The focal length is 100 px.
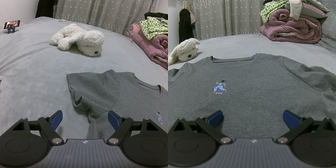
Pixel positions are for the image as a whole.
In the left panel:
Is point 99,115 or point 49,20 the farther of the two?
point 49,20

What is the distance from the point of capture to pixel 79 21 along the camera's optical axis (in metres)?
1.940

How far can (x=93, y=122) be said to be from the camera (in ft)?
0.652

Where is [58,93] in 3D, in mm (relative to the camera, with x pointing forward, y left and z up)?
(240, 64, -24)

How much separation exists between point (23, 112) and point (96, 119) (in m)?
0.166

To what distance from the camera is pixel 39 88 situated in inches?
9.35

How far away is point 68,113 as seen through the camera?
20.5cm

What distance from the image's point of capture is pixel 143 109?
0.257m

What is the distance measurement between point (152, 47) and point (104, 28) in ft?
5.343

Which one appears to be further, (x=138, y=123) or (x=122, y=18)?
(x=122, y=18)

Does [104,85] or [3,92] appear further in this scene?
[104,85]

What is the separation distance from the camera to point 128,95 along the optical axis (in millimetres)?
284

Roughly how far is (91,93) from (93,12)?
2226mm

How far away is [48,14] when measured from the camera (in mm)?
1746

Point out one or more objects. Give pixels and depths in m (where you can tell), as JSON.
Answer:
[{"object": "blue stand", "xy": [11, 28]}, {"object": "T-shirt", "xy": [129, 98], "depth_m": 0.276}, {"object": "white plush dog", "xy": [79, 38], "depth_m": 0.380}]

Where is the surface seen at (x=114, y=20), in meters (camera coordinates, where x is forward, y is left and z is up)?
(1.806, -0.704, 1.496)

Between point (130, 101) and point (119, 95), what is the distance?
4.3 centimetres

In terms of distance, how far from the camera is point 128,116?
22.7cm
